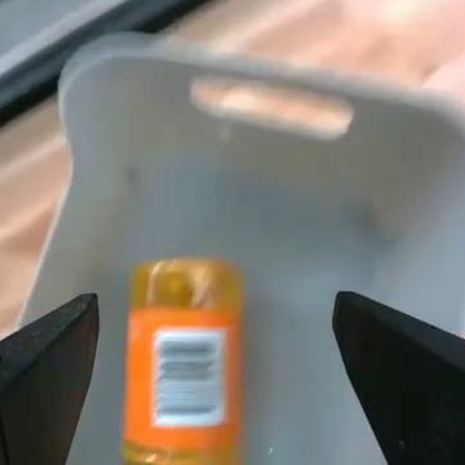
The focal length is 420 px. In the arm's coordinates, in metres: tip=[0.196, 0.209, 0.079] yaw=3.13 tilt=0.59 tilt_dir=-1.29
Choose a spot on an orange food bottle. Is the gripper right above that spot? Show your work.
Orange food bottle: at (186, 362)
Spot straight below the gripper: (229, 313)
Gap right in the picture ≈ -0.015 m
Gap up in the picture ≈ -0.016 m
Picture right, in the arm's axes = (cos(yaw), sin(yaw)) = (cos(3.13), sin(3.13)) = (-1.000, 0.012)
Picture up, in the arm's axes = (-sin(yaw), cos(yaw)) = (-0.012, -1.000)
Move = gap right × picture right + gap up × picture up = -0.015 × (-1.000, 0.012) + (-0.016) × (-0.012, -1.000) = (0.015, 0.016) m
Goal = tip + move = (0.196, 0.209) + (0.015, 0.016) = (0.211, 0.225) m
Distance to move = √(0.015² + 0.016²) = 0.022 m
Lined up (within 0.02 m)? 0.022 ≥ 0.02, so no
